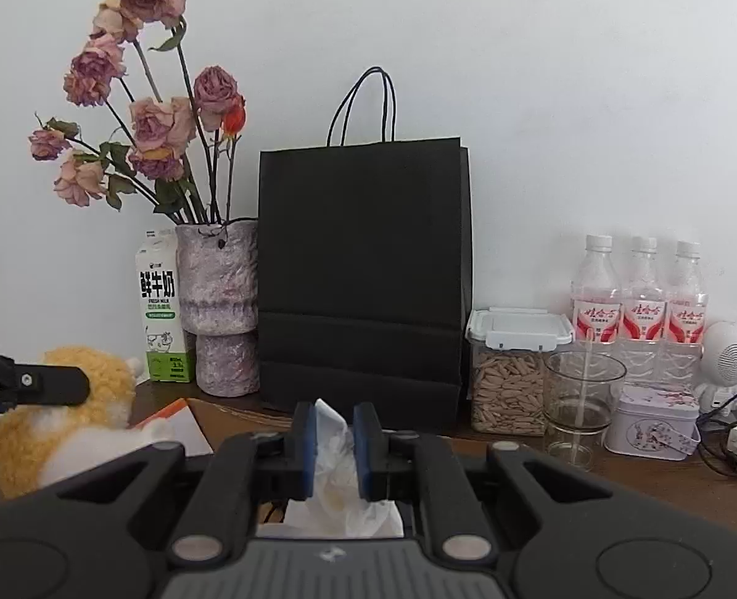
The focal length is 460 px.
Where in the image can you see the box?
(167, 412)

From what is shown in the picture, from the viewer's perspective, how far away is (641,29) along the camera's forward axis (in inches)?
17.66

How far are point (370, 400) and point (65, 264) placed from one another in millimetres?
757

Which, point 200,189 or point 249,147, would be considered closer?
point 200,189

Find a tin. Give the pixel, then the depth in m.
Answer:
[651, 418], 0.416 m

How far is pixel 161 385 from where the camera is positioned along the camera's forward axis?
0.652 m

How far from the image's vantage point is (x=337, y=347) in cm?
54.3

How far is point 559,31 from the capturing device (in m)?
0.488

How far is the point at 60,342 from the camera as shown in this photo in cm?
89.8

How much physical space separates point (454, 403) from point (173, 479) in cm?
45.4

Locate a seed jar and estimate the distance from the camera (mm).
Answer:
[515, 372], 481 mm

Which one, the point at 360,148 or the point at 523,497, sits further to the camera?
the point at 360,148

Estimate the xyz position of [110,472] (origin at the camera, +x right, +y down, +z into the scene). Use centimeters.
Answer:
(-4.7, 3.2, 7.1)

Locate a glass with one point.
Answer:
(583, 396)

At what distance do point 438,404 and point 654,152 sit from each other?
42.1cm

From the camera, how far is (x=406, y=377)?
0.519 meters

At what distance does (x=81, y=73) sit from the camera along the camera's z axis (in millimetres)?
410

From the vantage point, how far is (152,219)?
0.738 metres

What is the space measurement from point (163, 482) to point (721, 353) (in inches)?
23.73

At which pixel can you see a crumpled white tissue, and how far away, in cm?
[333,464], 12.4 cm

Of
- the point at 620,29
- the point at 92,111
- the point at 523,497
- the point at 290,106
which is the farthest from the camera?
the point at 92,111

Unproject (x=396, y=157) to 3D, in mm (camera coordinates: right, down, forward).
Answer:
(31, -154, 482)
